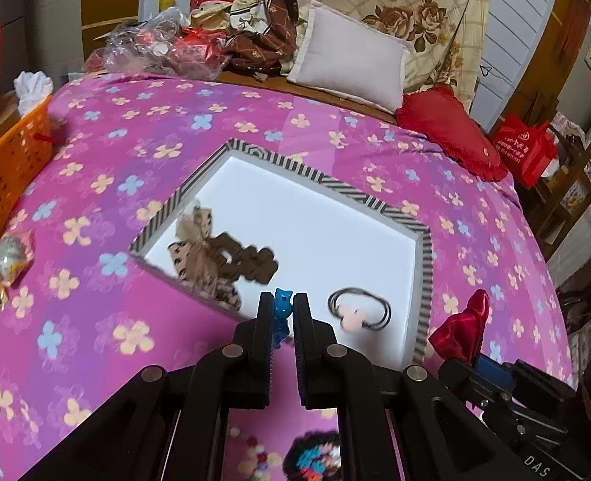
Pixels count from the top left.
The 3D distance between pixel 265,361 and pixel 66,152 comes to 51.0 cm.
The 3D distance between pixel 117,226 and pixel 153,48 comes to 69.9 cm.
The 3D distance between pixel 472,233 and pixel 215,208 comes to 49.0 cm.
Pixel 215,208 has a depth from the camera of 32.3 cm.
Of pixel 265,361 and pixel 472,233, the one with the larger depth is pixel 472,233.
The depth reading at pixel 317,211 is 36.3 cm.
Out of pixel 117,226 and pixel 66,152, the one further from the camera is pixel 66,152.
